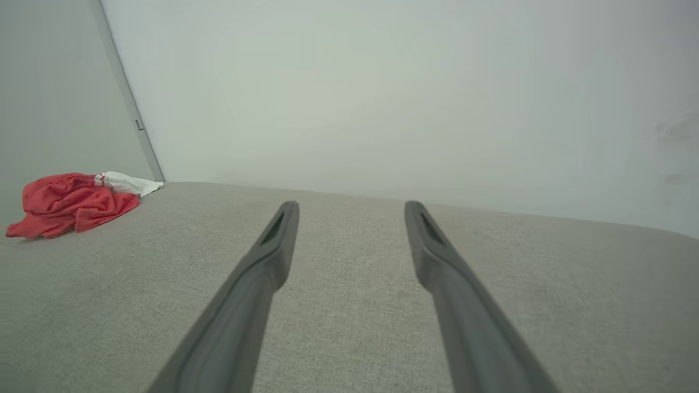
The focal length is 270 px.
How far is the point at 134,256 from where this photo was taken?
0.351 metres

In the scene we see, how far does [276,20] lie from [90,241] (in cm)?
57.5

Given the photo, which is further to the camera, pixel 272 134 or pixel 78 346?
pixel 272 134

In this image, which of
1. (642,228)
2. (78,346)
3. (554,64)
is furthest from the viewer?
(554,64)

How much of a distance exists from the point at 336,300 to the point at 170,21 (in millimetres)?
873

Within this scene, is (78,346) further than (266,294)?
Yes

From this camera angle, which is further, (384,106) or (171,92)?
(171,92)

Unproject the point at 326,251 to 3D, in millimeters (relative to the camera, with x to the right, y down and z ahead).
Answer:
(-27, 73, 336)

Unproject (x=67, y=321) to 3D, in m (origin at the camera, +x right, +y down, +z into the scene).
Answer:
(-0.297, 0.136, 0.262)

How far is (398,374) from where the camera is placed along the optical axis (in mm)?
201

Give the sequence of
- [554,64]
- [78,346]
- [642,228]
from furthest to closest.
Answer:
[554,64] > [642,228] > [78,346]

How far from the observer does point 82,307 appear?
0.908 ft

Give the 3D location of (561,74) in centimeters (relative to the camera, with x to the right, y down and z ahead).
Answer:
(39.1, -22.0, 47.3)

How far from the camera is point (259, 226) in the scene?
399 millimetres

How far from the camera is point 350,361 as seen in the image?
0.212 m

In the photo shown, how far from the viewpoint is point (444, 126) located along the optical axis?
0.579 meters

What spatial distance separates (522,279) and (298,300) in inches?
9.34

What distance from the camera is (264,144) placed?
2.505 ft

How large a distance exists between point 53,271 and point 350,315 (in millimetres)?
409

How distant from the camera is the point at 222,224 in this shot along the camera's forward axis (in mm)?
413

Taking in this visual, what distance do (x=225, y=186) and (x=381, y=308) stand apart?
47.6 centimetres

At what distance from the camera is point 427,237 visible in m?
0.084

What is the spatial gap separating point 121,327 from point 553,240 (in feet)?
1.676
